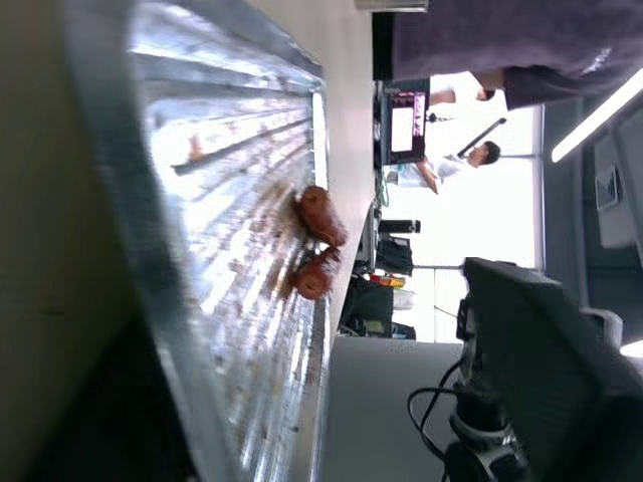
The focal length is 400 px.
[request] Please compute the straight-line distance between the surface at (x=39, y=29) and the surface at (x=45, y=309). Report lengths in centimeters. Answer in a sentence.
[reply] In the real scene, the surface at (x=39, y=29) and the surface at (x=45, y=309) are separated by 4.4 cm, point to point.
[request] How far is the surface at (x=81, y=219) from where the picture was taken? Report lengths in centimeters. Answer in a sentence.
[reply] Looking through the camera, the surface at (x=81, y=219) is about 6.9 cm away.
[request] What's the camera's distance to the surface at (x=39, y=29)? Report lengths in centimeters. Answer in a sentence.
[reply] The distance from the camera to the surface at (x=39, y=29) comes out to 6.0 cm.
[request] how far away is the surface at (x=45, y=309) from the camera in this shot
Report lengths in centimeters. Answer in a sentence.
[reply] Measured from the camera, the surface at (x=45, y=309) is 6.3 cm away.
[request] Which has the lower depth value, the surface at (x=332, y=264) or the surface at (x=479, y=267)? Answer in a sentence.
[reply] Of the surface at (x=479, y=267) and the surface at (x=332, y=264), the one nearer the lens is the surface at (x=479, y=267).
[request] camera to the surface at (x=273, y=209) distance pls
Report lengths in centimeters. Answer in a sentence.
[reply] The z-distance from the camera to the surface at (x=273, y=209) is 15.5 cm.
